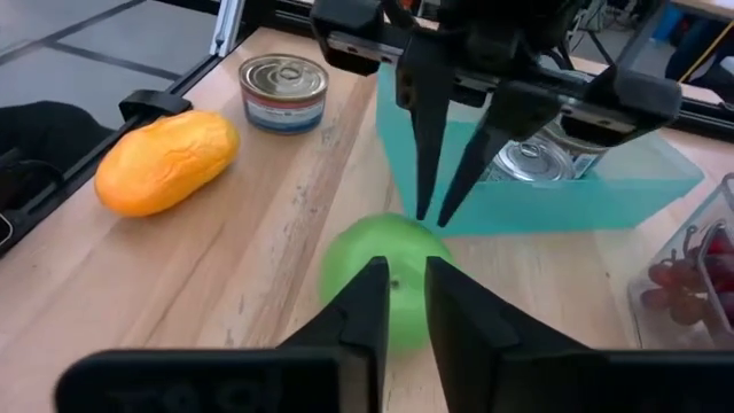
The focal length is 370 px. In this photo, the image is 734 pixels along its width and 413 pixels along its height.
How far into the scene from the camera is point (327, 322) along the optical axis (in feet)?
0.216

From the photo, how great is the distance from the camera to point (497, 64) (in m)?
0.173

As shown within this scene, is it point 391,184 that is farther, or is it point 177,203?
point 391,184

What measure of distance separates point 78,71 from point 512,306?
7.621 feet

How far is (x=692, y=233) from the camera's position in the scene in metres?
0.251

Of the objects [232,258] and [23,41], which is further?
[23,41]

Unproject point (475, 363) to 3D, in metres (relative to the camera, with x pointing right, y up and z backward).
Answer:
(0.019, -0.028, -0.066)

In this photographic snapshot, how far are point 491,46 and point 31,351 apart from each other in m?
0.280

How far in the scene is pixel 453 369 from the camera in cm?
7.8

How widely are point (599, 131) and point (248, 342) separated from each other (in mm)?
232

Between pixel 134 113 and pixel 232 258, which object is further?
pixel 134 113

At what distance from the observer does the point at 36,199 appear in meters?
0.258

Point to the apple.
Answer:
(374,239)

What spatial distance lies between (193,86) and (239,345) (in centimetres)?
29.6

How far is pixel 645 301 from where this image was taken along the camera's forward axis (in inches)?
10.86

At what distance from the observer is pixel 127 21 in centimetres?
220.0

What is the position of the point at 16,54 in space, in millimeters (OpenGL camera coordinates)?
(-1718, 749, -1789)

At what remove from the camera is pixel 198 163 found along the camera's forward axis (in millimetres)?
263
